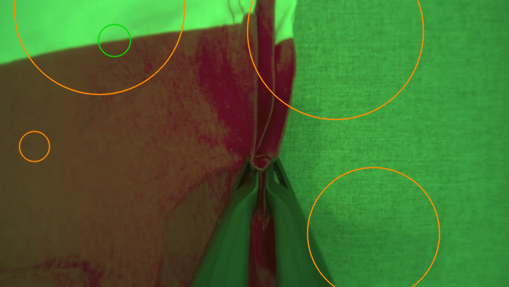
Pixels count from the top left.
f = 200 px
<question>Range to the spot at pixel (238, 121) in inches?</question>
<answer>3.5</answer>
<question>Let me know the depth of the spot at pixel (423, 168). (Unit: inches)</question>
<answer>3.7</answer>
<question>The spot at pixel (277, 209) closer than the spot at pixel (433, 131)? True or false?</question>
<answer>True.</answer>
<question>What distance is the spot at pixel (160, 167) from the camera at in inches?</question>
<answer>3.7</answer>
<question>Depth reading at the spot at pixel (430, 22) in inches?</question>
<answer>3.5</answer>
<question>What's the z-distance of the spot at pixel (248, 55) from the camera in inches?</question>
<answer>3.4</answer>
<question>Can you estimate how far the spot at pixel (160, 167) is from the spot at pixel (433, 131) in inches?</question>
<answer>5.2</answer>
